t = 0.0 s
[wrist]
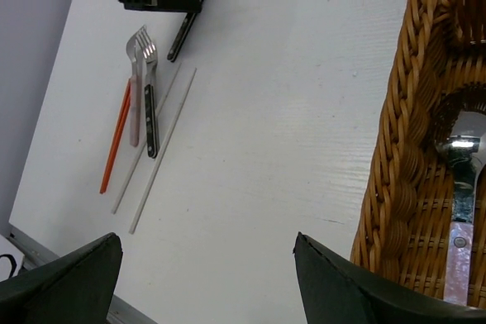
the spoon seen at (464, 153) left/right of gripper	right
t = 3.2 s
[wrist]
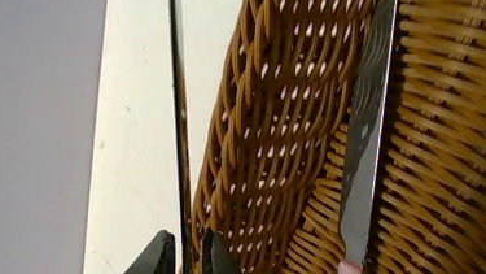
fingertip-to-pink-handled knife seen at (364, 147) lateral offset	6.9 cm to the right
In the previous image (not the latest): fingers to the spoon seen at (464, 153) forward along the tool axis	7.3 cm
